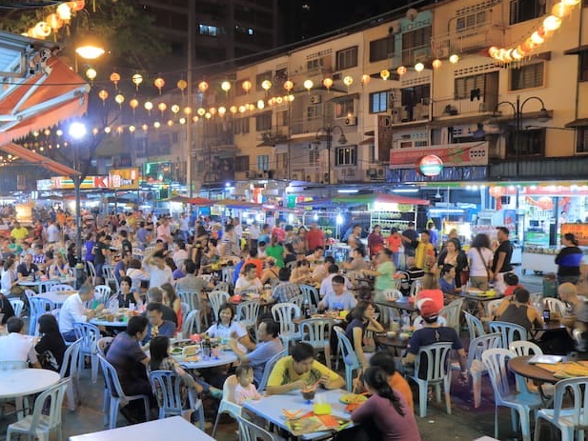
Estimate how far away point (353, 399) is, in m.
4.91
